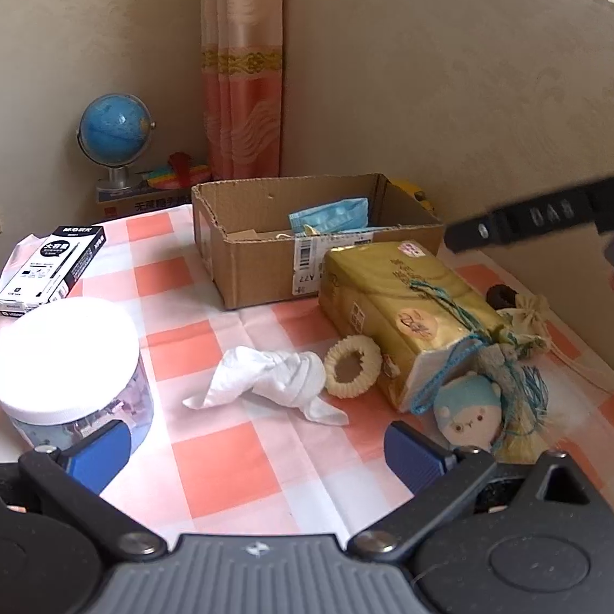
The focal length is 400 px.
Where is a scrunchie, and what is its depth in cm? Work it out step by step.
Pixel: (353, 368)
Opposite edges: (352, 336), (354, 397)
Size in the image = √((354 - 352)² + (397 - 336)²) = 61 px
Real size ≈ 4.4 cm
Depth = focal length · real size / size in the image = 400 · 4.4 / 61 = 28.9 cm
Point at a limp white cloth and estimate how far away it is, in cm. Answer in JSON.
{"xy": [271, 379], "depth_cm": 26.1}
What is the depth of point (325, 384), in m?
0.282
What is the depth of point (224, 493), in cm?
22.5
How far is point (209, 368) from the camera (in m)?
0.305
